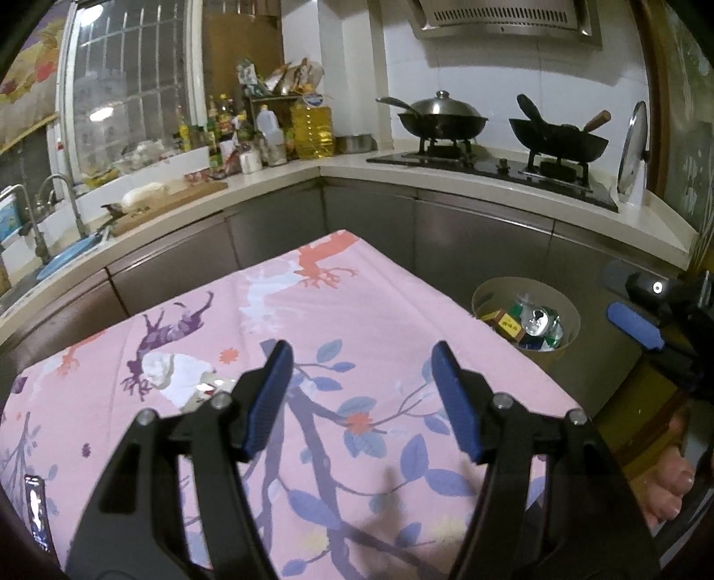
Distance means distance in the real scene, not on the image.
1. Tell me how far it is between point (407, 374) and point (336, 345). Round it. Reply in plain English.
Estimated: 10 cm.
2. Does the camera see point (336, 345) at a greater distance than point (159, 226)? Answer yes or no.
No.
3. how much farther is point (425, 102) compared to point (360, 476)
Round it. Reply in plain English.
Around 52 cm, I think.
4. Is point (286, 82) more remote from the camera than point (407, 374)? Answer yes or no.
Yes.
